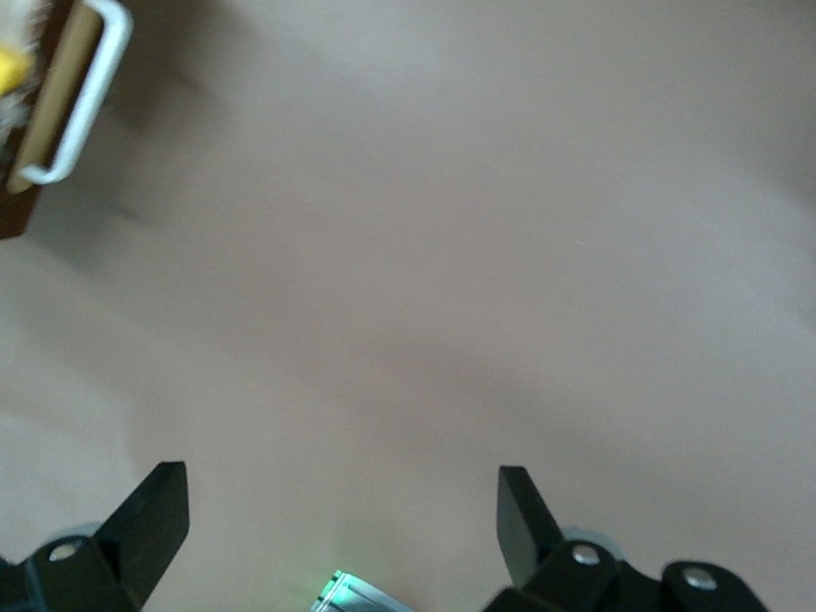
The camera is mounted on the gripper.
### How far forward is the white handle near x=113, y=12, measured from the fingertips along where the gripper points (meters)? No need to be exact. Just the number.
0.30

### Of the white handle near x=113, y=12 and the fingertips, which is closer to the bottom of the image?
the fingertips

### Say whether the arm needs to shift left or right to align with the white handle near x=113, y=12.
left

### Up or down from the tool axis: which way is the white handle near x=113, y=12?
up

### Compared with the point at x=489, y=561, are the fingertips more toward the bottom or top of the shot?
top

